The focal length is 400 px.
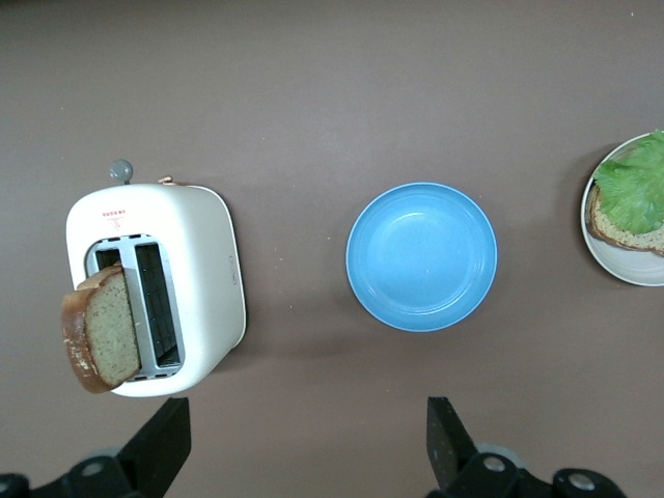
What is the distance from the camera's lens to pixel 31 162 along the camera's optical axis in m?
0.555

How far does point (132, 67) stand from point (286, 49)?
0.210 m

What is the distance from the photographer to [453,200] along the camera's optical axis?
52.8cm

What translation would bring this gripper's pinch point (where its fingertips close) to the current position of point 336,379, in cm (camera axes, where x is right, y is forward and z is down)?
(1.2, 41.3, 11.8)

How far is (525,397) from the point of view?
570 mm

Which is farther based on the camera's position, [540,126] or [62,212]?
[62,212]

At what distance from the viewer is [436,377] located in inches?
22.49

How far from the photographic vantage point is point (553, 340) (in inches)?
22.03

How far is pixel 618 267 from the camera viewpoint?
21.01 inches

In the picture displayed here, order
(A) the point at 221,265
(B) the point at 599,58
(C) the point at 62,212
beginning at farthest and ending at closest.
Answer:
(C) the point at 62,212 > (B) the point at 599,58 > (A) the point at 221,265

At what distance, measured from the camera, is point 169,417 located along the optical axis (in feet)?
0.434

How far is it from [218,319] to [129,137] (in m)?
0.294

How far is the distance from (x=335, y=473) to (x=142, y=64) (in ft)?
2.093

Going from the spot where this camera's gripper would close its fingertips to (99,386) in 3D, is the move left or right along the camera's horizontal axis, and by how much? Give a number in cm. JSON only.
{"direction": "left", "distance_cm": 19.9}

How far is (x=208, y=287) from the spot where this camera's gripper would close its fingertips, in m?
0.296

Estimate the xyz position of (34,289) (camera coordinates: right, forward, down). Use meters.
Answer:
(-0.435, 0.577, 0.053)

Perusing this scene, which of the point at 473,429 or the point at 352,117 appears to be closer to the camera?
the point at 352,117

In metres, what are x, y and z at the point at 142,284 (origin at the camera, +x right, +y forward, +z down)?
(-0.197, 0.410, 0.032)

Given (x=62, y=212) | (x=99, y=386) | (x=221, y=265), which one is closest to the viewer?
(x=99, y=386)

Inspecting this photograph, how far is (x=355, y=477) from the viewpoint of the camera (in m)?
0.594

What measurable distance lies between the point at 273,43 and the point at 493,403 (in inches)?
22.90

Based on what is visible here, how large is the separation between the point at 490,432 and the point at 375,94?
501 mm

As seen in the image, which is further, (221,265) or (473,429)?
(473,429)

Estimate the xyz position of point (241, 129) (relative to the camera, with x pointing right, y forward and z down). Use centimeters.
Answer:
(-12.7, 54.0, -16.7)

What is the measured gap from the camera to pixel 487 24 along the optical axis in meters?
0.515

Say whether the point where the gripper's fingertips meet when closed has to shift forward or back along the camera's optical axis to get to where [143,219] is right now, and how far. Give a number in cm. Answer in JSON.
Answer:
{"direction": "forward", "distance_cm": 23.2}

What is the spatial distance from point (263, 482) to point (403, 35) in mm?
663
